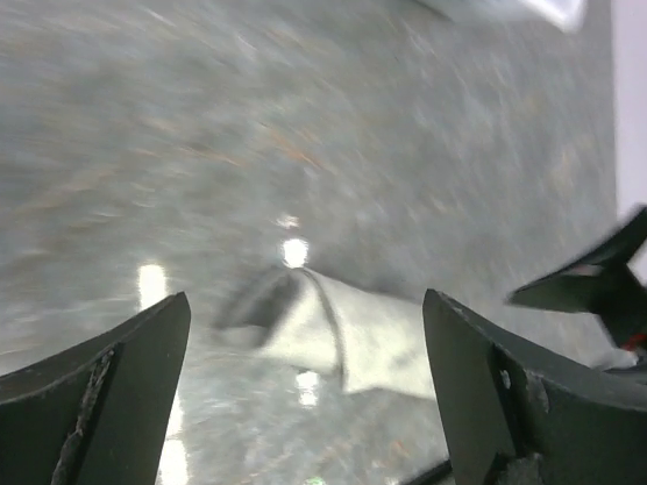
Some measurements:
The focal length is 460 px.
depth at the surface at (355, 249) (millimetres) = 377
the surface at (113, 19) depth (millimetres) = 257
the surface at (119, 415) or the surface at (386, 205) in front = surface at (119, 415)
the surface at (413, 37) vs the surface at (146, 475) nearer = surface at (146, 475)
